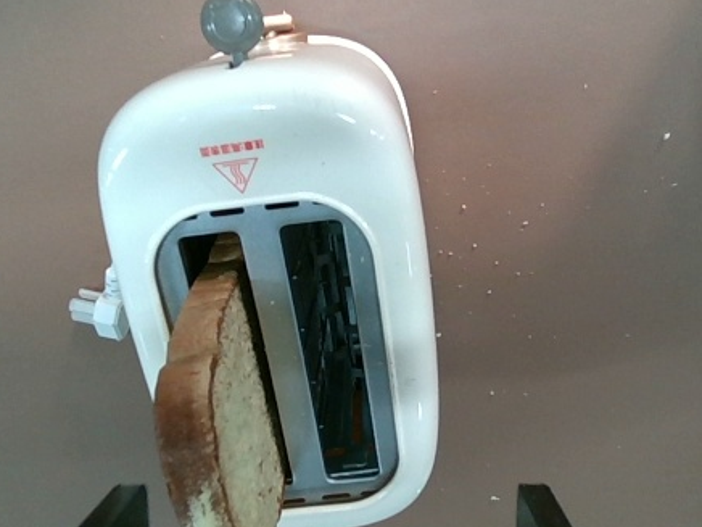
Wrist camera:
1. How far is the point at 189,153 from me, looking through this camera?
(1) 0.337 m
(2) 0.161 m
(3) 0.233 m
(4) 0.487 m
(3)
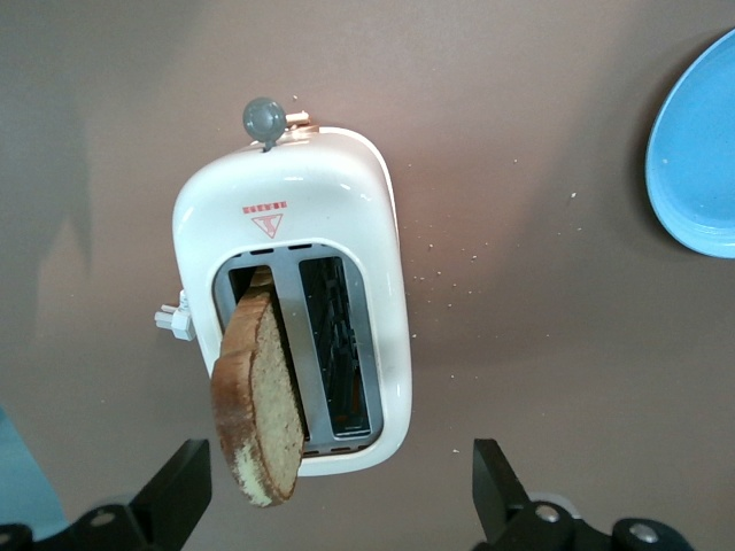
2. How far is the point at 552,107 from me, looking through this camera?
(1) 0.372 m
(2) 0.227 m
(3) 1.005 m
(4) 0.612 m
(1)
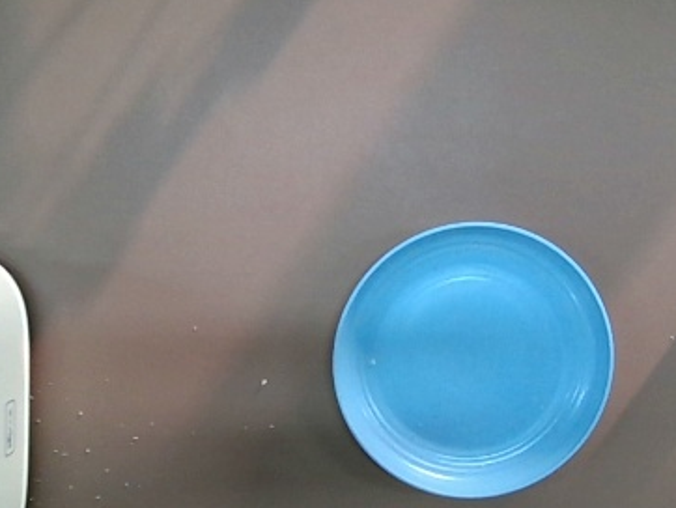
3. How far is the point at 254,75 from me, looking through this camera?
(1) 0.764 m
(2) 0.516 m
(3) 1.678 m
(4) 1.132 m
(2)
